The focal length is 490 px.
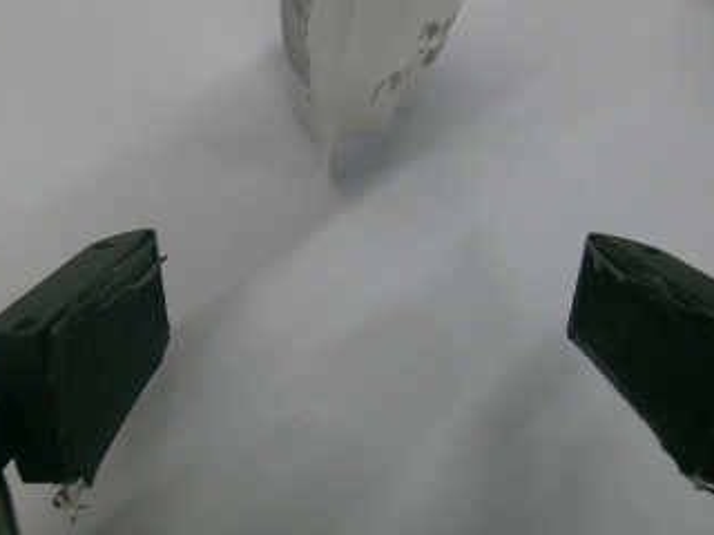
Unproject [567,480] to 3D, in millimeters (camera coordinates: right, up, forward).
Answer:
(45, -46, 105)

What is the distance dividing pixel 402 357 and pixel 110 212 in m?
0.080

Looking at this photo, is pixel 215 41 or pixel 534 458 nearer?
pixel 534 458

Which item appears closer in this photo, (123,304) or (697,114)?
(123,304)

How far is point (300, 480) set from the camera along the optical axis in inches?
3.84

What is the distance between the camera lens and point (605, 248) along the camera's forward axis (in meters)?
0.089

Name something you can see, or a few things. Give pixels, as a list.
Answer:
- carton (367, 67)

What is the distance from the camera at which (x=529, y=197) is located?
141mm

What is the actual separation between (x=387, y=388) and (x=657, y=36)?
0.561 feet

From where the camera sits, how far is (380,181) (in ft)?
0.442

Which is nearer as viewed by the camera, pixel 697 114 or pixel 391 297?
pixel 391 297

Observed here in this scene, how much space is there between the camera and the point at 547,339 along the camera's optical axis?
11.9 centimetres

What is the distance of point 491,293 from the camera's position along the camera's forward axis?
12.4cm

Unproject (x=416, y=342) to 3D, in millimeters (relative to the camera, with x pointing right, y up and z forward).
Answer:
(14, -18, 115)

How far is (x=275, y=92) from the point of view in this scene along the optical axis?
144 mm

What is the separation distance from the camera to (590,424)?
111mm

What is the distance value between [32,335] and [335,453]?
2.49 inches

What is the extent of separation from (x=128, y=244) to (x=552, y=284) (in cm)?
10.1
